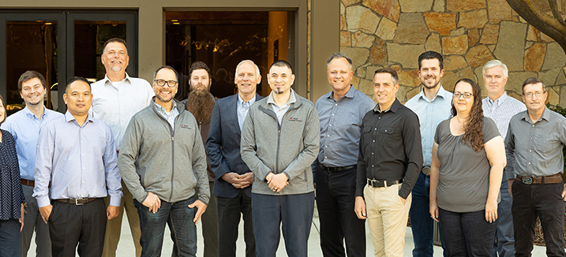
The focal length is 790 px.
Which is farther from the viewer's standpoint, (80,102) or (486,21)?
(486,21)

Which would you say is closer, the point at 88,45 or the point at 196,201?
the point at 196,201

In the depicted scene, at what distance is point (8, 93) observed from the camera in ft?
39.5

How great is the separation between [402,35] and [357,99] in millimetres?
6018

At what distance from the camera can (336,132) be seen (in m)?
6.33

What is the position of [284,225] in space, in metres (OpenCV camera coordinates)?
(0.01, 0.75, 6.08)

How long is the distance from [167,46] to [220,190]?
633 centimetres

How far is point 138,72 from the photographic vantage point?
12.1 m

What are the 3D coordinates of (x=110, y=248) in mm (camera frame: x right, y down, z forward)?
(-1417, 992, 6408)

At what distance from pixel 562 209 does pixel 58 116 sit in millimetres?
4006

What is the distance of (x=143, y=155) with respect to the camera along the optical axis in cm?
593

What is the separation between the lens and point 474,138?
5.90 meters

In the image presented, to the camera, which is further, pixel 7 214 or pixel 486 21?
pixel 486 21

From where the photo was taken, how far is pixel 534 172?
21.0 ft

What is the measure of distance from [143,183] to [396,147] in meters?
1.92

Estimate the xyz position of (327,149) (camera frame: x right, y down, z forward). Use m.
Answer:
(0.35, 0.17, 6.35)

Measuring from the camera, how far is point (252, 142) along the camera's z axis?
19.9ft

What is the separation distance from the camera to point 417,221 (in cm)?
662

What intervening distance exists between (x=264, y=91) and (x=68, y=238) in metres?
6.99

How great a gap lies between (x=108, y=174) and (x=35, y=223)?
2.68 ft

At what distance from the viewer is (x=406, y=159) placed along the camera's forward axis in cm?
597
